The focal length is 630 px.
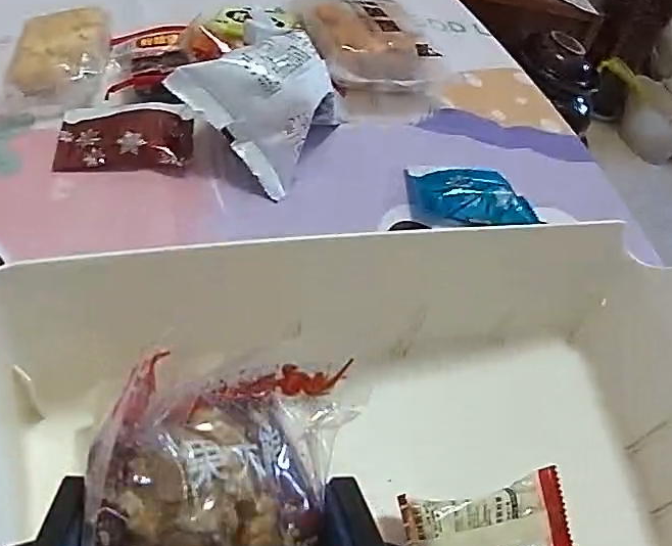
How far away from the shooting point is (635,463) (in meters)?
0.30

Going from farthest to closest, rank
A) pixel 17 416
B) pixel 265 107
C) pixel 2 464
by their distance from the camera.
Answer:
1. pixel 265 107
2. pixel 17 416
3. pixel 2 464

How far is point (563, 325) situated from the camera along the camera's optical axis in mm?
336

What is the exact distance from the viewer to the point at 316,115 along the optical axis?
1.254 feet

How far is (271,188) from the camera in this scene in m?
0.36

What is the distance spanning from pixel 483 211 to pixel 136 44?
0.855 ft

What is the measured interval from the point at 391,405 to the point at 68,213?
0.20m

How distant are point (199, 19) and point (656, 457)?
439 mm

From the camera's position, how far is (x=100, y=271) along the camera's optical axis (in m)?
0.20

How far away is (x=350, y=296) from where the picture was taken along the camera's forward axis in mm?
259

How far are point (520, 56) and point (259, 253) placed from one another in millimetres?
1428

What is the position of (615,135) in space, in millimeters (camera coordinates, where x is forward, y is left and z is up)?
(1874, -923, 453)

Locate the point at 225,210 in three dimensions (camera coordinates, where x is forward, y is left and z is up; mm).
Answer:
(344, 61, 35)

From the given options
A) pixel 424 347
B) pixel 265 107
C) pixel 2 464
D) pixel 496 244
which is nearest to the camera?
pixel 2 464

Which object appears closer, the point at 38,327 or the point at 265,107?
the point at 38,327

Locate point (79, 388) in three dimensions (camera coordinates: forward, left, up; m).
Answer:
(0.239, 0.104, -0.047)

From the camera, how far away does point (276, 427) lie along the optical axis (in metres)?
0.10

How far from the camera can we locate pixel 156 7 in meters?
0.47

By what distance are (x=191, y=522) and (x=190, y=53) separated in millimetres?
358

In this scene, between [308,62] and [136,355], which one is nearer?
[136,355]

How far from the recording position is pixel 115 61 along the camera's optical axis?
0.40 meters

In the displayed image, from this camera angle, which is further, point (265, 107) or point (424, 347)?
point (265, 107)

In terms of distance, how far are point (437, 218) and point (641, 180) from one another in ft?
5.48
